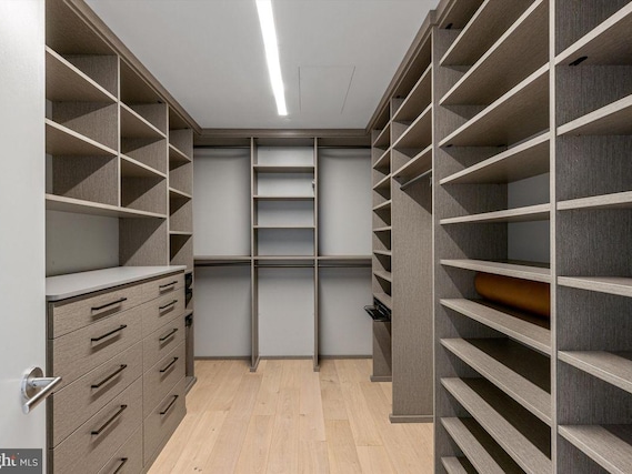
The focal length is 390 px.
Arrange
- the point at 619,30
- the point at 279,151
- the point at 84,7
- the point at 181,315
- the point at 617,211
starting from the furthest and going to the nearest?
the point at 279,151
the point at 181,315
the point at 84,7
the point at 617,211
the point at 619,30

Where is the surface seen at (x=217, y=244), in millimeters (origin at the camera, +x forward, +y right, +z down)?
(3911, -978, 77)

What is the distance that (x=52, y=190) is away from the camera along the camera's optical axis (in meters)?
2.04

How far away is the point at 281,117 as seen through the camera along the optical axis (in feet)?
10.4

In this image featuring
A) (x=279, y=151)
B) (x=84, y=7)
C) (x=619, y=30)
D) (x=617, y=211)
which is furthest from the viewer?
(x=279, y=151)

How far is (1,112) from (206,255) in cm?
314

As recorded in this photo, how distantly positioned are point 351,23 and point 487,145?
835 mm

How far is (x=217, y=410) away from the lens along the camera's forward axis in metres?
2.74

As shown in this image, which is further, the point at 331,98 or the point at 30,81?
the point at 331,98

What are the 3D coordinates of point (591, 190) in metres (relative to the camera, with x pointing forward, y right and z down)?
(0.89, 0.63, -0.11)

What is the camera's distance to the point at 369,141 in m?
3.76

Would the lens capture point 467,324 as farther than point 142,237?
No

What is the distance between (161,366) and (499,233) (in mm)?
1881

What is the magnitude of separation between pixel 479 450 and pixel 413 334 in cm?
109

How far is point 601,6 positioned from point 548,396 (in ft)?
3.23

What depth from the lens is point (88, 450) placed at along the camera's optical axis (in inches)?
56.8

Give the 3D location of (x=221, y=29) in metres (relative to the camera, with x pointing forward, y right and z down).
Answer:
(1.84, -0.44, -0.97)

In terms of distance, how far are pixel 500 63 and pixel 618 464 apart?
116cm

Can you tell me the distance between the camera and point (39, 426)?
0.79 meters

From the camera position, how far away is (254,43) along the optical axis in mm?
1971

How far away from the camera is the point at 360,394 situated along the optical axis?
2992 millimetres

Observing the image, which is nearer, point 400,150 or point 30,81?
point 30,81

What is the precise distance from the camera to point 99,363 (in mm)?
1522
